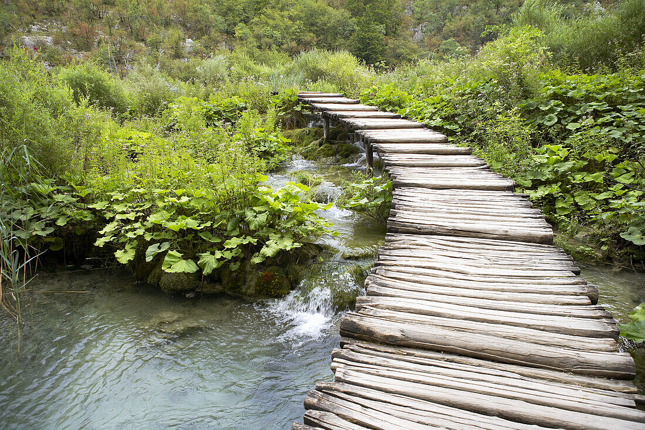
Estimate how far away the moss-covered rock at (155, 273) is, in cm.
425.0
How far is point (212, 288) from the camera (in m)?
4.105
